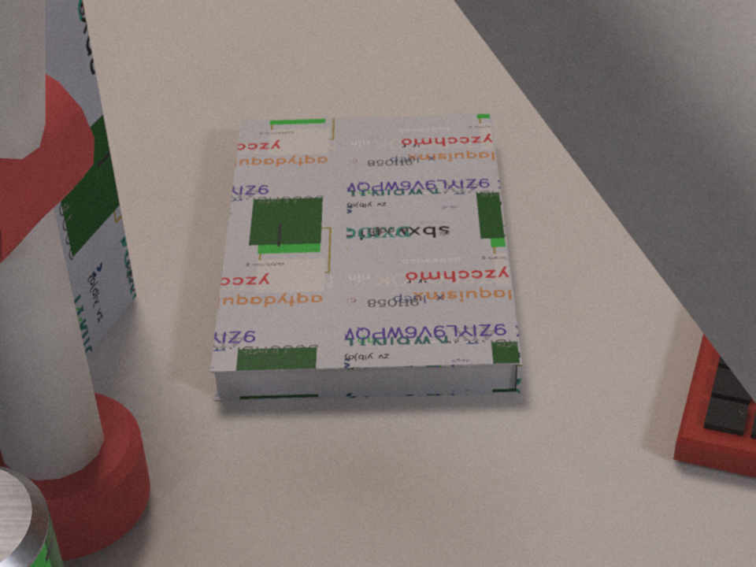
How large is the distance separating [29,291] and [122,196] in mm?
262

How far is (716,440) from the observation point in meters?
0.583

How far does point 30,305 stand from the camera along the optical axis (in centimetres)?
49.7

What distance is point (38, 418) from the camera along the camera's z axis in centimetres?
52.9

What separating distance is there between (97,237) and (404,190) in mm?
161

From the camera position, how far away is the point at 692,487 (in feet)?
1.912

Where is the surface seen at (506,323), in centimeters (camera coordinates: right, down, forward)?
(5.7, 1.8, 63.7)

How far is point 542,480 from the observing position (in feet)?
1.930

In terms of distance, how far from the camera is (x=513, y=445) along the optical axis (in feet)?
1.982

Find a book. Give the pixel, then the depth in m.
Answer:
(366, 262), 0.673 m

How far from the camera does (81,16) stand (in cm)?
58.8

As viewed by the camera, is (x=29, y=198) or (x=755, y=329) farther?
(x=29, y=198)

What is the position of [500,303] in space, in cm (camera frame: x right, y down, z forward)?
(5.5, 0.9, 64.7)

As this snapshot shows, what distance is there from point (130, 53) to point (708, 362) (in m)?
0.420

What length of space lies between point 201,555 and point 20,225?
0.167m

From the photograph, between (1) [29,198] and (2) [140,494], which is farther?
(2) [140,494]

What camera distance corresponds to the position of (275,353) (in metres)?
0.626

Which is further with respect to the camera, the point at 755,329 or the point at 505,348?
the point at 505,348
